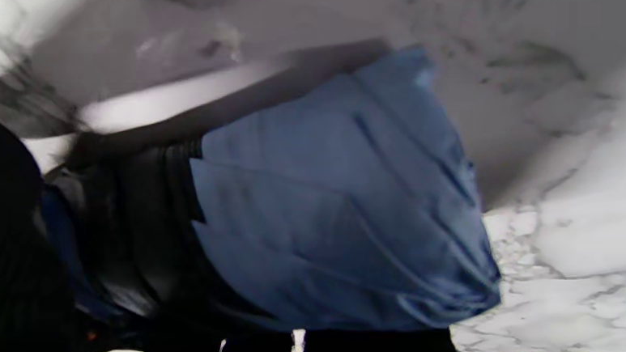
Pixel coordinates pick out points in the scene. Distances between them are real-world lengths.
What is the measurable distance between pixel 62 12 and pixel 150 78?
0.02m

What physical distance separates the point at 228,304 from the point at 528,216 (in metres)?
0.12

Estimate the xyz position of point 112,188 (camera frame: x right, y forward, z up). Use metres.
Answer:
(-0.043, 0.090, -0.003)

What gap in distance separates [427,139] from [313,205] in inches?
0.81

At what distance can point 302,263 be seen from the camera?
0.08 meters

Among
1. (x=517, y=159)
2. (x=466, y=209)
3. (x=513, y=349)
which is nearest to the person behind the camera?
(x=466, y=209)

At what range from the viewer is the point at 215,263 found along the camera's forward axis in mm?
82

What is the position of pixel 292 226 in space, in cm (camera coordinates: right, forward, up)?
(-0.4, 7.7, -0.9)

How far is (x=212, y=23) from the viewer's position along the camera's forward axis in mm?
78

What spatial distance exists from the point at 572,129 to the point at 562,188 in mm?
32

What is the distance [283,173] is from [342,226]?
0.01 m

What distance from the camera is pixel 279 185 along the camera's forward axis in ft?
0.26

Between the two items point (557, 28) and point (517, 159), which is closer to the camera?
point (557, 28)

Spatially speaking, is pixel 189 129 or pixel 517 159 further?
pixel 517 159

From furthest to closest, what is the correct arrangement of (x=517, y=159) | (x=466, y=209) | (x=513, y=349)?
1. (x=513, y=349)
2. (x=517, y=159)
3. (x=466, y=209)

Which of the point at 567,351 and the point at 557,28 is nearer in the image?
the point at 557,28

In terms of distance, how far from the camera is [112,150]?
10.8 cm

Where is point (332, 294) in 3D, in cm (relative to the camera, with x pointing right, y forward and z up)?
(0.3, 7.7, -2.0)

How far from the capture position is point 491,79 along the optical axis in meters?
0.10

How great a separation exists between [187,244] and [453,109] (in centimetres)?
6.6

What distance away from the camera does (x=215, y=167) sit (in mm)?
83

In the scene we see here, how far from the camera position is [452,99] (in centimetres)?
10.3

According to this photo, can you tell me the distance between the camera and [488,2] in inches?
3.22
